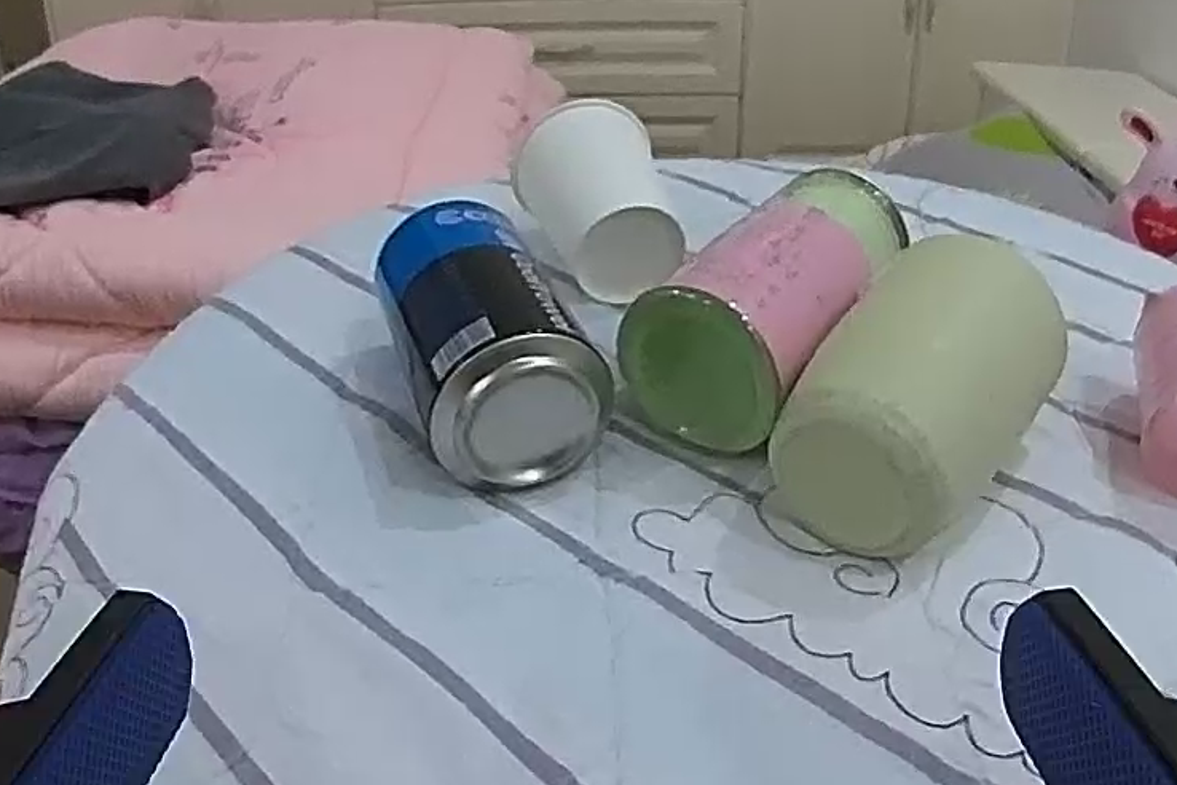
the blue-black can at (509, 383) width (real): 0.058 m
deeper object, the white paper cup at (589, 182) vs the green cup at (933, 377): the white paper cup
